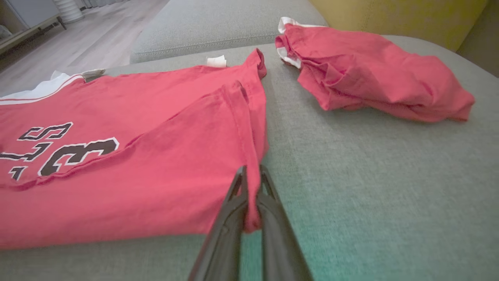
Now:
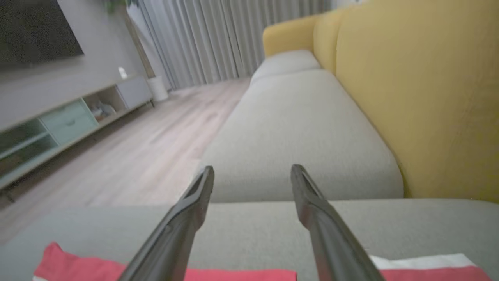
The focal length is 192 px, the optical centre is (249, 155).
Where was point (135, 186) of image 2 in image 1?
hidden
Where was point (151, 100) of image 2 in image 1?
[60, 20]
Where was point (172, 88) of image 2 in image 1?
[87, 6]
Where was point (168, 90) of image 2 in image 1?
[81, 8]
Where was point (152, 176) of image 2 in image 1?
hidden
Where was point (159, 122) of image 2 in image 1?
[76, 43]
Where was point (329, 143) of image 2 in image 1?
[272, 9]
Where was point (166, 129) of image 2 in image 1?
[87, 49]
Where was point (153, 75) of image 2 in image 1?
out of view
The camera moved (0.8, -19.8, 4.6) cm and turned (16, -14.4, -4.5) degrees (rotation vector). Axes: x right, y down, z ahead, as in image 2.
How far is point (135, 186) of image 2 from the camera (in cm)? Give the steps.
Match in image 1: hidden, so can't triangulate
Depth by eye ≈ 118.4 cm
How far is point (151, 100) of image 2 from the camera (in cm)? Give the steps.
Match in image 1: (60, 20)
Lens distortion: too large to triangulate
Depth by eye ≈ 283.1 cm
